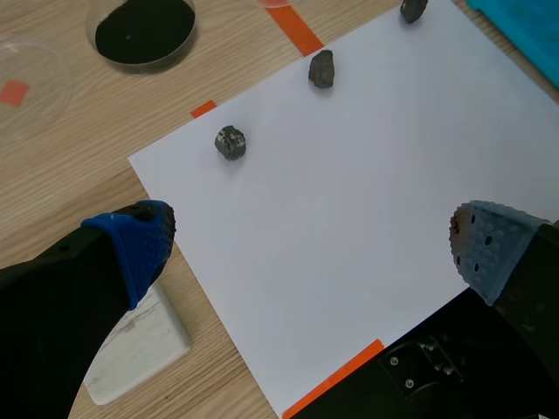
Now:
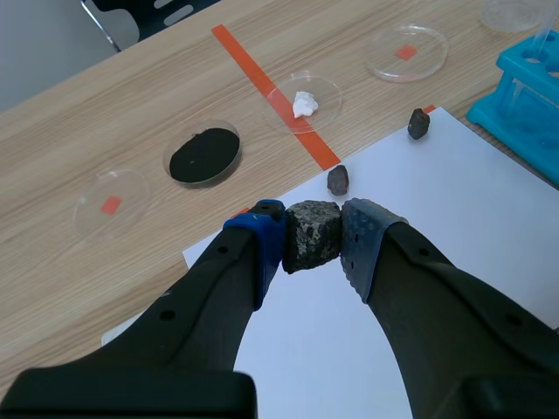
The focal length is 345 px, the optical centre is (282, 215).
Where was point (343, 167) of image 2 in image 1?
[330, 52]
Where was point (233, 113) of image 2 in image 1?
out of view
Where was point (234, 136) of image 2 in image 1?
[185, 5]
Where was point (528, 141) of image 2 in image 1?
[537, 32]
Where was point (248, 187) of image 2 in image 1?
[210, 74]
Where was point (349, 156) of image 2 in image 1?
[334, 40]
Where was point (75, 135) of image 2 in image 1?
out of view
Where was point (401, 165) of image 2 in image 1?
[394, 55]
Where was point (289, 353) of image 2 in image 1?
[277, 270]
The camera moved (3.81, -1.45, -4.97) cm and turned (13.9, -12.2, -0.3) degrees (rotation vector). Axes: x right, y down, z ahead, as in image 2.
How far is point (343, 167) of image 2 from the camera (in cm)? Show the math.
Match in image 1: (330, 52)
Lens distortion: small
Corrected for the turn = (330, 52) rotated by (-13.9, 12.2, 0.3) degrees = (402, 141)
Shift in x = 402 − 343 = 59 px
Pixels from centre = 402 − 282 = 120 px
Depth = (focal length × move right − pixels from centre × move ahead) / shift = (345 × 3.81 − 120 × (-4.97)) / 59 = (1314.45 − (-596.4)) / 59 = 1910.85 / 59 = 32.4 cm
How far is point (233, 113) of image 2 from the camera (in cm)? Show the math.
Match in image 1: out of view, so can't triangulate
Depth by eye ≈ 40.6 cm
